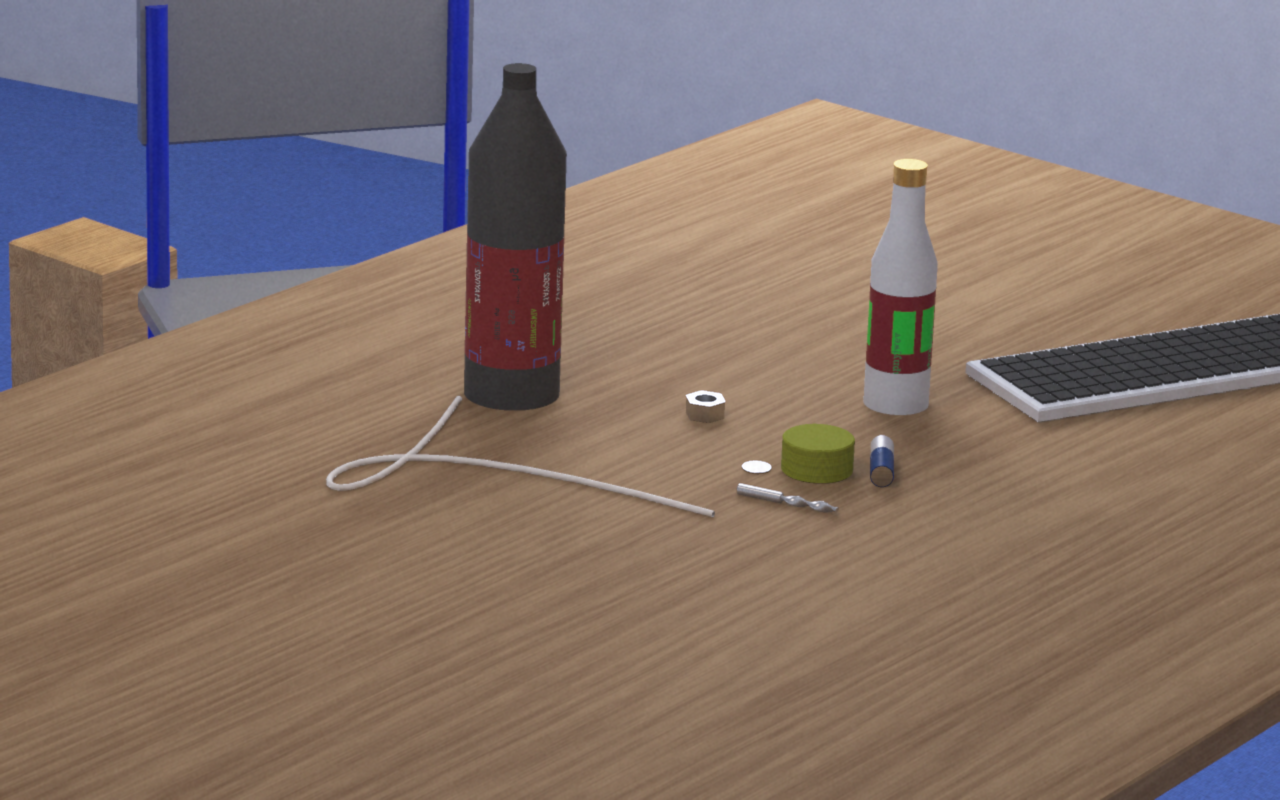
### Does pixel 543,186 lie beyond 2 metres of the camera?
yep

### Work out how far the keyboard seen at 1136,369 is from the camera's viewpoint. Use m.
3.94 metres

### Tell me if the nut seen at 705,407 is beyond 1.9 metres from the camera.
yep

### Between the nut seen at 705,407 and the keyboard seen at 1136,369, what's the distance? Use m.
0.42 metres

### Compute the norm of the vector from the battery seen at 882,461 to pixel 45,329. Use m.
2.21 metres

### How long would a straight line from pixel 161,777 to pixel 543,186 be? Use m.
0.83 metres

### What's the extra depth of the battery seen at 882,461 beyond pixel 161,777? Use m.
0.56 metres

